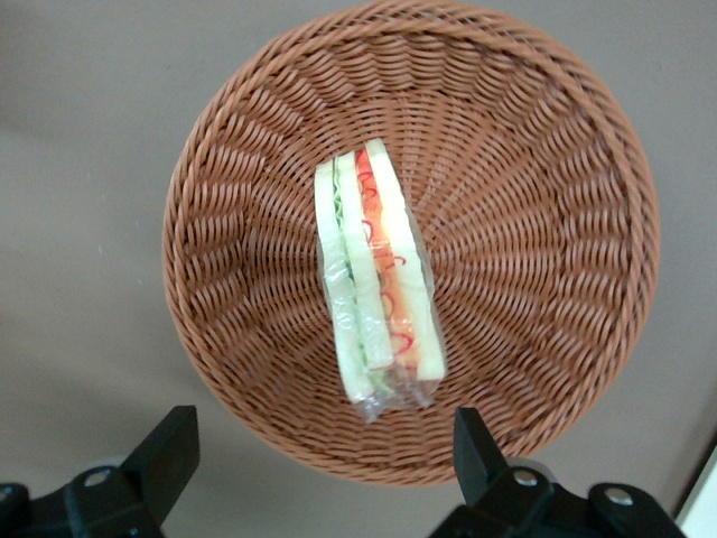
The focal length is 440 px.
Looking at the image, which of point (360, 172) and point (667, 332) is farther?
point (667, 332)

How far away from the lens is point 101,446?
35.6 centimetres

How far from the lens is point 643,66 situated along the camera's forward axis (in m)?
0.278

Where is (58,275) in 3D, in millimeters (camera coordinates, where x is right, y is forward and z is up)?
(-228, 325, 0)

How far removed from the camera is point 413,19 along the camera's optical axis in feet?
0.738

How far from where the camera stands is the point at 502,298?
29.8cm

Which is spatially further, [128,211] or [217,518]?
[217,518]

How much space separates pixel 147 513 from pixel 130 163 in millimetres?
278

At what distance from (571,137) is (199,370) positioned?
268mm

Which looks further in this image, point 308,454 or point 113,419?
point 113,419

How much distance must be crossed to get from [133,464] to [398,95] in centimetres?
24.4

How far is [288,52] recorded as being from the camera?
0.757 feet

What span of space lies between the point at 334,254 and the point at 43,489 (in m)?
0.358

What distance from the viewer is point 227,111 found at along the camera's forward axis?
0.238m

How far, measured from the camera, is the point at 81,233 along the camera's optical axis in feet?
1.041

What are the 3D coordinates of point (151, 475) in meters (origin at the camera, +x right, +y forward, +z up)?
(-0.056, 0.116, -0.054)

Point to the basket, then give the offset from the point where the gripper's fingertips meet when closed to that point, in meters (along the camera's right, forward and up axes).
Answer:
[537,225], offset (0.128, 0.124, 0.085)

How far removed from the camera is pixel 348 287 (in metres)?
0.203

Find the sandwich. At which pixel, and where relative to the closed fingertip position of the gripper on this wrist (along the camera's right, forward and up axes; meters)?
[376,291], offset (0.019, 0.034, 0.045)
